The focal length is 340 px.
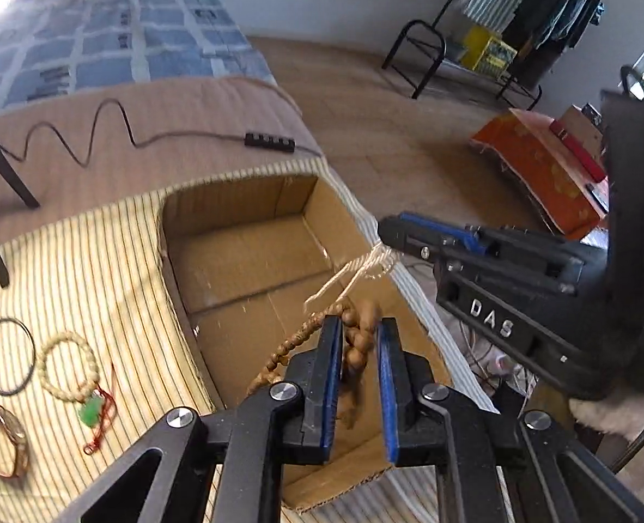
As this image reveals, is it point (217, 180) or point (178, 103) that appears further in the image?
point (178, 103)

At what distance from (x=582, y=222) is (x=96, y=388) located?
153.4 cm

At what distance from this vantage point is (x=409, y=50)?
1786 mm

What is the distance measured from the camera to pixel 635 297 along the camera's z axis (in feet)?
0.234

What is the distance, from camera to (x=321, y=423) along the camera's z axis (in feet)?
0.239

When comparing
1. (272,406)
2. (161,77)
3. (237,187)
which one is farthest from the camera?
(161,77)

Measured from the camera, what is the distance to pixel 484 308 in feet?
0.354

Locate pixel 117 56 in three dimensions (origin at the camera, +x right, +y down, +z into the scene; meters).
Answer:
(-0.401, -0.373, 0.459)

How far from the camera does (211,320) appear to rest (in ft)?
0.884

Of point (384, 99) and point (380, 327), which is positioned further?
point (384, 99)

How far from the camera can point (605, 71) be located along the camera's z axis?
1695 millimetres

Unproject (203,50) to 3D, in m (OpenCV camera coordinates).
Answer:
(-0.252, -0.418, 0.553)

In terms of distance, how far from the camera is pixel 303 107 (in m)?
1.125

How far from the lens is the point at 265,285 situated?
305 mm

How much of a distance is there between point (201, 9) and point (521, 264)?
995 mm

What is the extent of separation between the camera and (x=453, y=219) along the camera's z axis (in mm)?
1048

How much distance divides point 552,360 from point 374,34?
2.104m

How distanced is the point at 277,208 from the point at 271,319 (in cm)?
11.8

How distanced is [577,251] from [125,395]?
31.9cm

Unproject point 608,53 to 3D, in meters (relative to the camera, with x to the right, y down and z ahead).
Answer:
(2.342, -1.726, 1.598)

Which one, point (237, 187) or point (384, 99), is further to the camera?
point (384, 99)

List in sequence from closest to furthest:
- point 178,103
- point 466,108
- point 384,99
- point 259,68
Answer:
1. point 178,103
2. point 259,68
3. point 384,99
4. point 466,108

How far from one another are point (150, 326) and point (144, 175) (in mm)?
180
